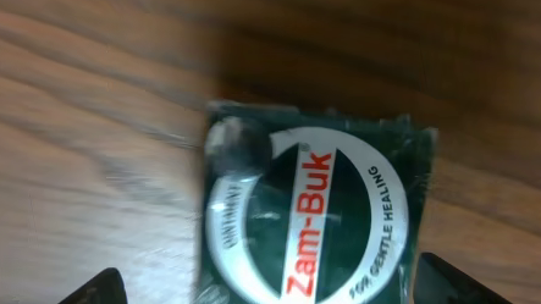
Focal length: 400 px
Less than 6 in from the camera: is that where the spot at pixel (272, 162) is? Answer in JSON.
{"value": true}
Please tell me the depth of the spot at pixel (523, 237) as seen from the camera. Report lengths in inches. Answer in JSON.
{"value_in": 5.5}
What is the direct line distance between the spot at pixel (272, 162) and the spot at pixel (381, 62), in inches? Answer in JSON.
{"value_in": 2.1}
Depth reading at the spot at pixel (192, 142), in inches? Answer in JSON.
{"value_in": 5.2}
how far apart the spot at pixel (500, 156) and the spot at pixel (192, 142)
Report lengths in inches. Answer in JSON.
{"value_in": 4.1}
Please determine how far apart the spot at pixel (73, 12) and the spot at pixel (486, 16) are. Report lengths in inches. Answer in JSON.
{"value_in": 5.2}
